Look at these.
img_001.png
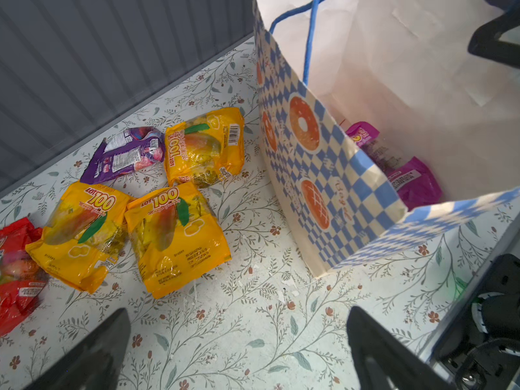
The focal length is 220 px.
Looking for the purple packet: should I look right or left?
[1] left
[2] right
[1]
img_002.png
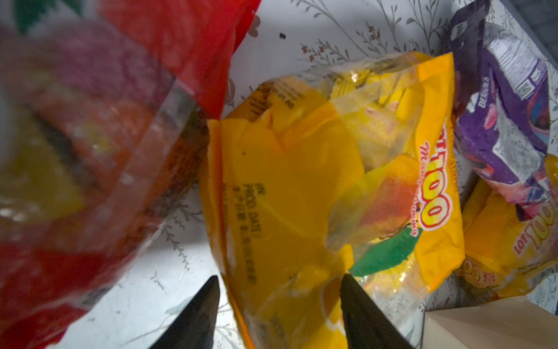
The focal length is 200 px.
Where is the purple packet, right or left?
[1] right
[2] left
[1]
